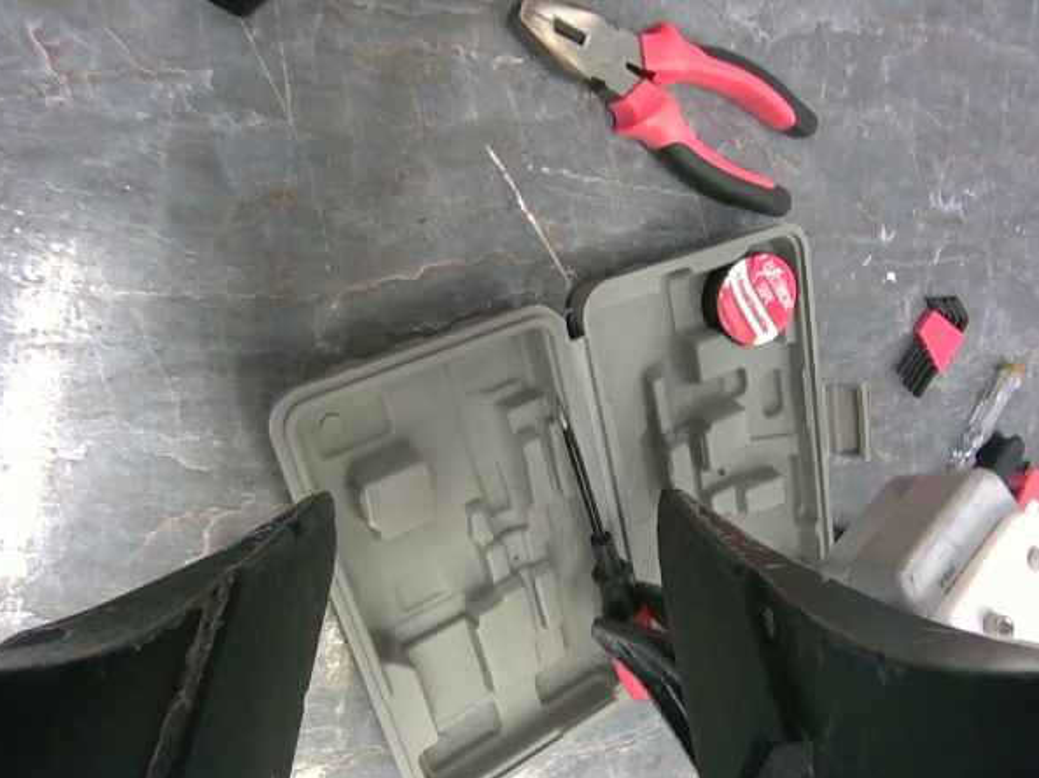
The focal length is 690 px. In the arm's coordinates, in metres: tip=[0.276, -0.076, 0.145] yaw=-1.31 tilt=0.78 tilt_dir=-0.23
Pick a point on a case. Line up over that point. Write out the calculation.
Case: pixel (464, 590)
Going straight down, the gripper lands at: (351, 410)
Error right in the image ≈ 0.047 m
Error up in the image ≈ -0.086 m
Image right, in the arm's axes = (cos(yaw), sin(yaw)) = (cos(-1.31), sin(-1.31)) = (0.258, -0.966)
Image up, in the arm's axes = (-sin(yaw), cos(yaw)) = (0.966, 0.258)
Move = error right × image right + error up × image up = 0.047 × (0.258, -0.966) + (-0.086) × (0.966, 0.258) = (-0.071, -0.068) m
New position = tip + move = (0.276, -0.076) + (-0.071, -0.068) = (0.205, -0.144) m
Length of the move = √((-0.071)² + (-0.068)²) = 0.098 m
Lined up already (within 0.02 m)? 0.098 ≥ 0.02, so no
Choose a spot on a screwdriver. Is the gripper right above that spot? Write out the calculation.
Screwdriver: pixel (611, 576)
Going straight down, the gripper lands at: (351, 410)
Error right in the image ≈ 0.098 m
Error up in the image ≈ -0.073 m
Image right, in the arm's axes = (cos(yaw), sin(yaw)) = (cos(-1.31), sin(-1.31)) = (0.258, -0.966)
Image up, in the arm's axes = (-sin(yaw), cos(yaw)) = (0.966, 0.258)
Move = error right × image right + error up × image up = 0.098 × (0.258, -0.966) + (-0.073) × (0.966, 0.258) = (-0.045, -0.114) m
New position = tip + move = (0.276, -0.076) + (-0.045, -0.114) = (0.231, -0.190) m
Length of the move = √((-0.045)² + (-0.114)²) = 0.123 m
Lined up (within 0.02 m)? 0.123 ≥ 0.02, so no
